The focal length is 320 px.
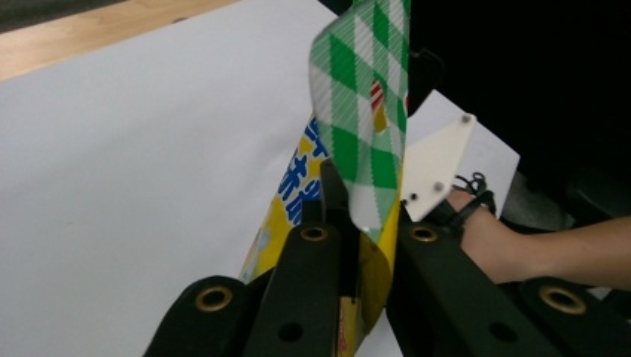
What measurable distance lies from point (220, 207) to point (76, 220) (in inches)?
4.63

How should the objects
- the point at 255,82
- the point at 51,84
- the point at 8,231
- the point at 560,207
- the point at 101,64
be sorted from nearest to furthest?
the point at 8,231 < the point at 51,84 < the point at 101,64 < the point at 255,82 < the point at 560,207

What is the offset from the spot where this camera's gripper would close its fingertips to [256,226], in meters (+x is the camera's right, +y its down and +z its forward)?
(-0.068, 0.046, 0.208)

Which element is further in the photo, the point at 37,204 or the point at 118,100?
the point at 118,100

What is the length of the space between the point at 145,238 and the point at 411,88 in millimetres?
279

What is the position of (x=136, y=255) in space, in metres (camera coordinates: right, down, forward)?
(-0.150, 0.064, 0.269)

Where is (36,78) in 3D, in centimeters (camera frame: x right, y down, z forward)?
(-28.1, -10.1, 32.2)

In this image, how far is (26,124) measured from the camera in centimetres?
29.5

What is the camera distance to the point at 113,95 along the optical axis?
341mm

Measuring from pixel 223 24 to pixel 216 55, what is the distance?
69 mm

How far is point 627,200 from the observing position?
1.398 ft

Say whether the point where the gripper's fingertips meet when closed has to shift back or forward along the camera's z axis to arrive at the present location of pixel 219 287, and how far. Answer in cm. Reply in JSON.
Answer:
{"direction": "back", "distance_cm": 5.1}

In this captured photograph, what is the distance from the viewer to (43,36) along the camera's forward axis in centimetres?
37.3

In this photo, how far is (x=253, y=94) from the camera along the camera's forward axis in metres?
0.411

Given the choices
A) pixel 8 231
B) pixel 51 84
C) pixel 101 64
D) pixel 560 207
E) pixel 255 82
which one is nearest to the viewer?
pixel 8 231

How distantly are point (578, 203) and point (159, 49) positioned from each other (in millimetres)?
565

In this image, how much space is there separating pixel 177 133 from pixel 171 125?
0.011m

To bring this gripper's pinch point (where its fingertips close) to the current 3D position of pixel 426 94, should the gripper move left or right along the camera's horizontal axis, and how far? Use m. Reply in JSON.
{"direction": "right", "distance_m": 0.096}

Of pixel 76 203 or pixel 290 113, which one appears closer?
pixel 76 203

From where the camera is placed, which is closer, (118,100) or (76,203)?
(76,203)

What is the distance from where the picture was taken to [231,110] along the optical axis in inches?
15.11

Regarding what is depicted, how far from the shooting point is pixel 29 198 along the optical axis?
264mm

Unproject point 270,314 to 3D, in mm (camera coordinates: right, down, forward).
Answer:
(-8, 22, 53)

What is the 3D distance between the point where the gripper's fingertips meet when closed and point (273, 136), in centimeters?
28.6

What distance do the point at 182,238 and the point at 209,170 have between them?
0.077 meters

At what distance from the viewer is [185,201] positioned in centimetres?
30.7

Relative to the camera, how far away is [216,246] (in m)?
0.296
